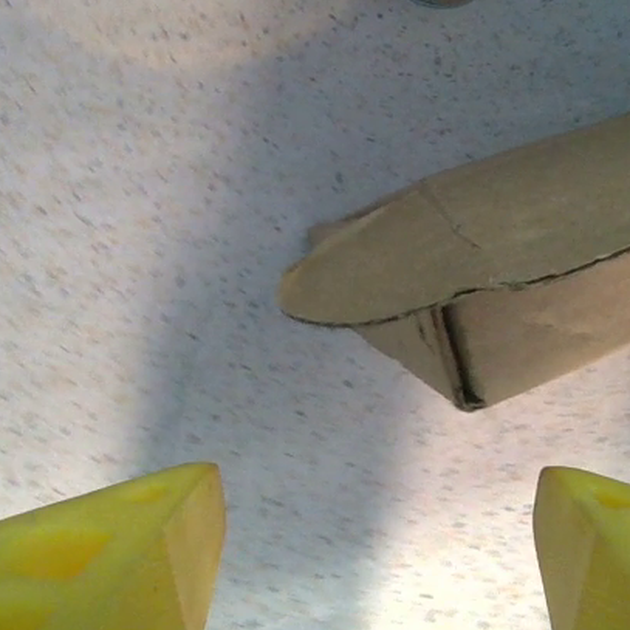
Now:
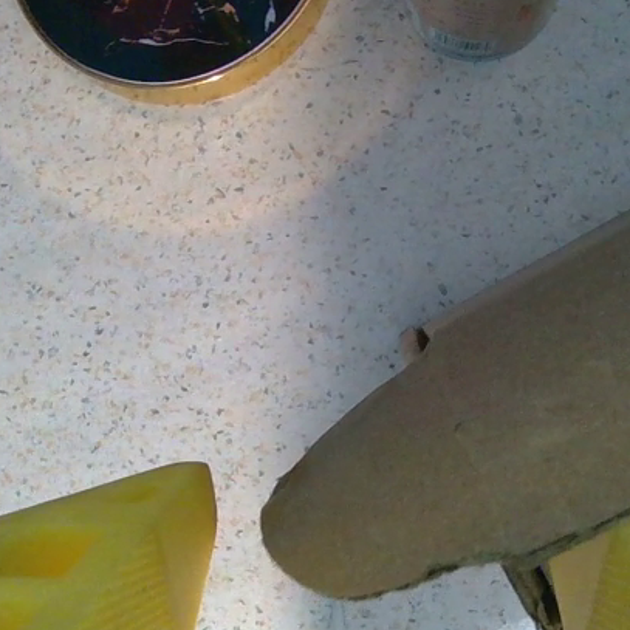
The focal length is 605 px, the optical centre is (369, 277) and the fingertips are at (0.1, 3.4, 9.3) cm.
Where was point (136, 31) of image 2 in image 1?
out of view
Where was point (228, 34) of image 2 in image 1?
out of view
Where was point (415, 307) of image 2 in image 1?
[311, 185]
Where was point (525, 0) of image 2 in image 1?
out of view
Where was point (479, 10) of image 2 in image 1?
out of view
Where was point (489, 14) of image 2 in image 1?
out of view
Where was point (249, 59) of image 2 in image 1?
out of view
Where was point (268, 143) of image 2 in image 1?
[222, 6]
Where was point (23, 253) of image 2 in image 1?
out of view
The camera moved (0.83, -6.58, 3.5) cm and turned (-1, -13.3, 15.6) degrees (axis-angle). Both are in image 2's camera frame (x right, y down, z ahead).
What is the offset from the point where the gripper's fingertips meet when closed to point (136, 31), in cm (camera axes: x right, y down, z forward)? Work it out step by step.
In image 1: out of view, so can't triangulate
Estimated depth ≈ 27.0 cm
Right of the camera ≈ -10.5 cm
Down from the camera ≈ -11.1 cm
From the fingertips = (right, down, depth) - fingertips = (-10.5, -11.1, 27.0) - (0.1, 3.4, 9.3) = (-10.6, -14.5, 17.7) cm
Between the fingers? no
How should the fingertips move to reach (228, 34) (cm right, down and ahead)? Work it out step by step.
In image 1: out of view, so can't triangulate
Estimated depth ≈ 26.7 cm
Right of the camera = (x - centre x) * depth / focal length = (228 - 369) * 26.7 / 605 = -6.2 cm
Down from the camera = (y - centre y) * depth / focal length = (34 - 277) * 26.7 / 605 = -10.7 cm
From the fingertips = (right, down, depth) - fingertips = (-6.2, -10.7, 26.7) - (0.1, 3.4, 9.3) = (-6.3, -14.1, 17.4) cm
Between the fingers? no
